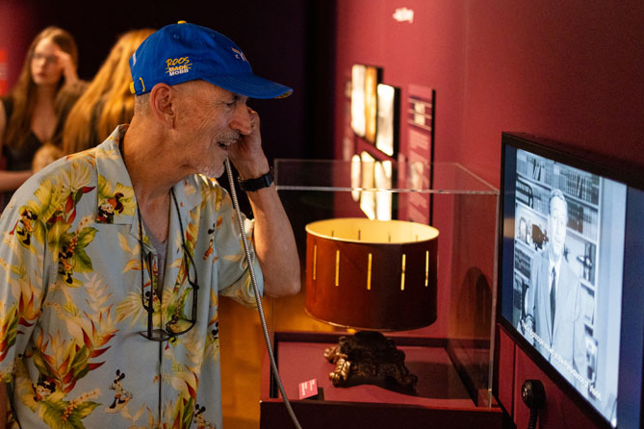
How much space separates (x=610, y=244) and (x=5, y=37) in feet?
22.1

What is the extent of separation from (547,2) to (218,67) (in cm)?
91

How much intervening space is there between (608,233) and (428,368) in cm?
125

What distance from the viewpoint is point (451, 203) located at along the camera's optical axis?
105 inches

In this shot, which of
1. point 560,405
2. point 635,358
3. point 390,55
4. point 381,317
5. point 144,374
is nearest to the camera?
point 635,358

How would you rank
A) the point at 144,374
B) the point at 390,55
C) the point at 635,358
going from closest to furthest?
the point at 635,358
the point at 144,374
the point at 390,55

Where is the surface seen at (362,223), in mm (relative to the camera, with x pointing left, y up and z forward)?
(-123, -28, 2688)

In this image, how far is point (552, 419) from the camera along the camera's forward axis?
2.00 metres

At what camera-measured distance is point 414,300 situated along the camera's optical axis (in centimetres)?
240

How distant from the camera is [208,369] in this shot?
1.80 metres

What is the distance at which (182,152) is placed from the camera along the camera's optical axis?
1.64 meters

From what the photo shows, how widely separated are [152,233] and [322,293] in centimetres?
82

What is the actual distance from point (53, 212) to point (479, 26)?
1.65m

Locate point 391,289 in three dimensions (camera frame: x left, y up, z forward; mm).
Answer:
(-185, -200, 2373)

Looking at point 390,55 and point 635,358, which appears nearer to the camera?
point 635,358

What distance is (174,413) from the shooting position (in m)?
1.71

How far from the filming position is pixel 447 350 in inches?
109

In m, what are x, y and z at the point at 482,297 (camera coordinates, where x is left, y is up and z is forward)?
(-0.45, -0.24, 2.51)

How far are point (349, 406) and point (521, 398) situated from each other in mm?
438

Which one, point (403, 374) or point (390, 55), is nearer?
point (403, 374)

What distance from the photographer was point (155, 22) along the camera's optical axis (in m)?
7.59

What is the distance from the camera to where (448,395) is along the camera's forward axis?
249 centimetres

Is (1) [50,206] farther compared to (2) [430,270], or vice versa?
(2) [430,270]
